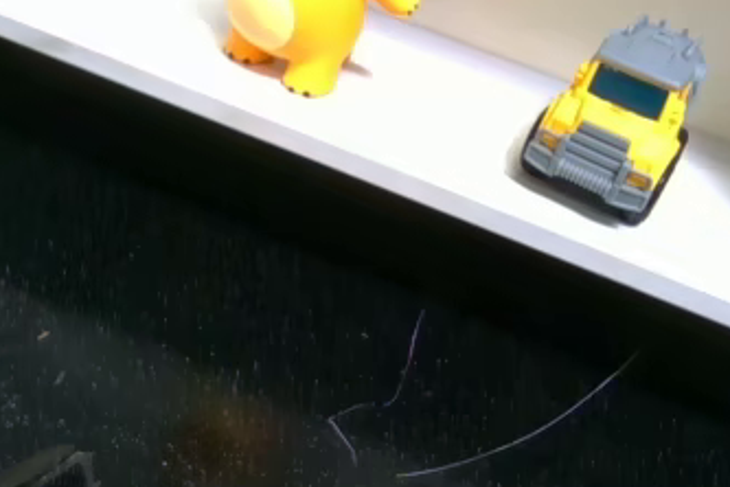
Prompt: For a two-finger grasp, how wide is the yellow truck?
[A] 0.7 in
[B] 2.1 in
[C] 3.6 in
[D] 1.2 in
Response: [B] 2.1 in

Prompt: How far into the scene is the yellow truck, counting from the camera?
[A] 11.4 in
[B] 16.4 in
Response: [A] 11.4 in

